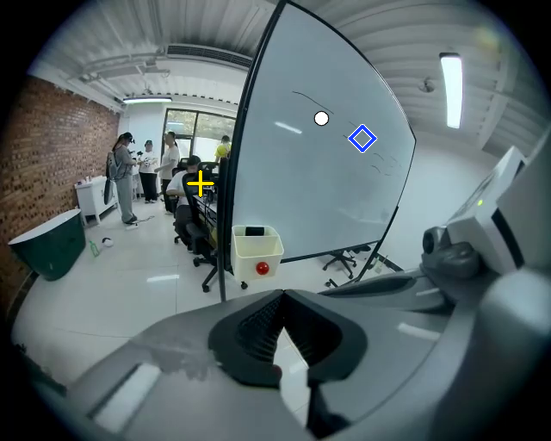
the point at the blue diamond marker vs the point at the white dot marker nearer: The point at the white dot marker
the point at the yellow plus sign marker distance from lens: 41.8 inches
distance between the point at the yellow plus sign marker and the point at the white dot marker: 44.2 inches
